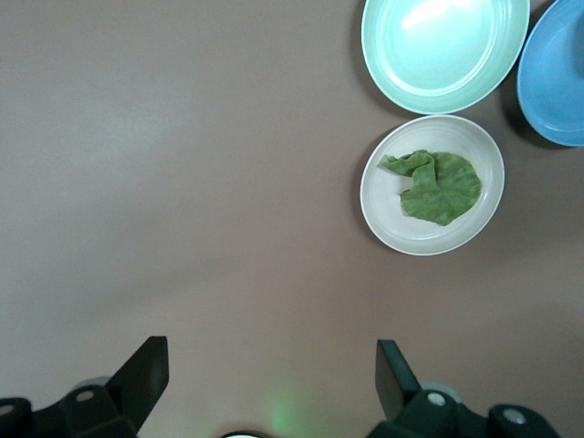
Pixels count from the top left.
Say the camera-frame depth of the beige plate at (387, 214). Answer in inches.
Somewhere near 20.2 inches.
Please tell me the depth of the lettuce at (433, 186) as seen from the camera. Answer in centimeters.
Depth: 48.6 centimeters.
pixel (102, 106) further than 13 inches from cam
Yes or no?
yes
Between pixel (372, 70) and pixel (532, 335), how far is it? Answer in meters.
I get 0.514 meters.
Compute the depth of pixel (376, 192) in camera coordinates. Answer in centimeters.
Somewhere near 50.3 centimeters.
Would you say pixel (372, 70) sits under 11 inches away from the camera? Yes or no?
no
